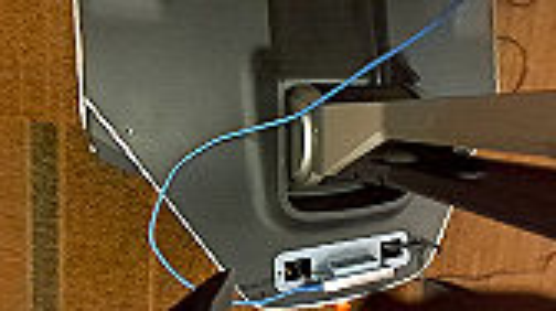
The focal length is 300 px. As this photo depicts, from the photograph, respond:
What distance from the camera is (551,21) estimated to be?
96.1 cm

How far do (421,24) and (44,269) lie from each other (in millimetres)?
829

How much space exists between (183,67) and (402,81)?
0.311 meters

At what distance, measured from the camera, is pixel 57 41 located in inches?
22.02

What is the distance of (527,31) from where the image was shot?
936 mm

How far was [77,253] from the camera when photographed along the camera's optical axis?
0.614 meters

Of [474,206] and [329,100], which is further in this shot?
[329,100]

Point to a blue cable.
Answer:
(246, 130)

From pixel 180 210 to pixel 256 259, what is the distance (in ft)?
0.382

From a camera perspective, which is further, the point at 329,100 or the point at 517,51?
the point at 517,51

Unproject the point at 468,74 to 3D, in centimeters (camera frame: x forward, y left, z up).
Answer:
(50.7, -32.2, 13.7)

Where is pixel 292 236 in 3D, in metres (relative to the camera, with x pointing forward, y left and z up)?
(0.400, -0.020, -0.108)

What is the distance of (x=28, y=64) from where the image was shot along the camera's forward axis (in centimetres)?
55.1

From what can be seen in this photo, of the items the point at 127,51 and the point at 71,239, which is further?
the point at 71,239

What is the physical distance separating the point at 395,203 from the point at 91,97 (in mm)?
413

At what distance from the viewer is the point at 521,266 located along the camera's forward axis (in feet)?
3.562

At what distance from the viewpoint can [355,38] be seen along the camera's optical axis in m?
0.468

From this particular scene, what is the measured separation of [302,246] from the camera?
0.407 m
